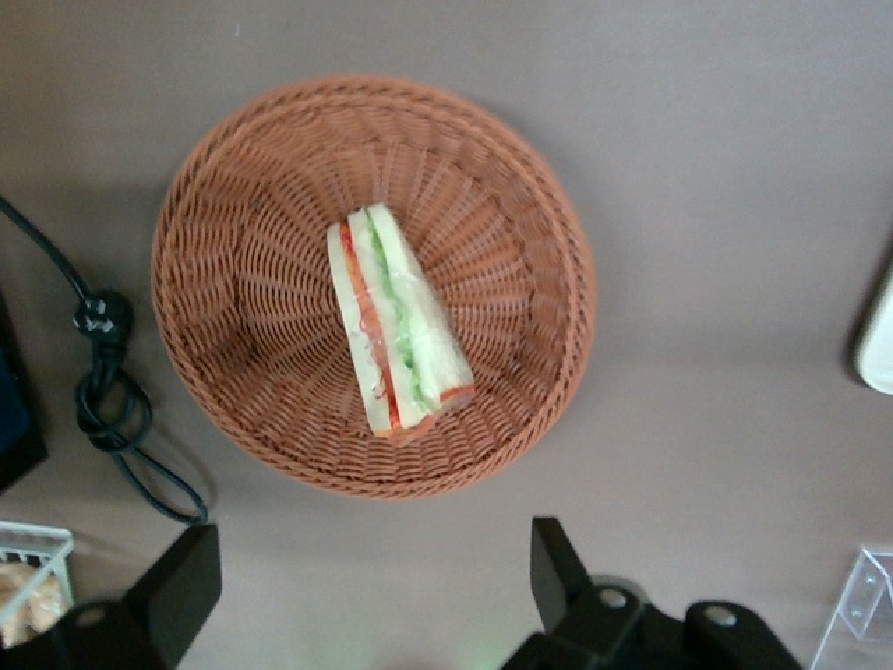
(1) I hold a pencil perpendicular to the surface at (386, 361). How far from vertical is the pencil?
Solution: 44 deg
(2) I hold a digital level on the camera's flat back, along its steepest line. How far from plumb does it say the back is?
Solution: 68 deg
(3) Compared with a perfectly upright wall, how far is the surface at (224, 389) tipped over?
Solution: 31 deg
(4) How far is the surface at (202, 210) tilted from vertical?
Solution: 24 deg
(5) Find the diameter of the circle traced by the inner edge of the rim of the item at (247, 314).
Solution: 10.7 inches
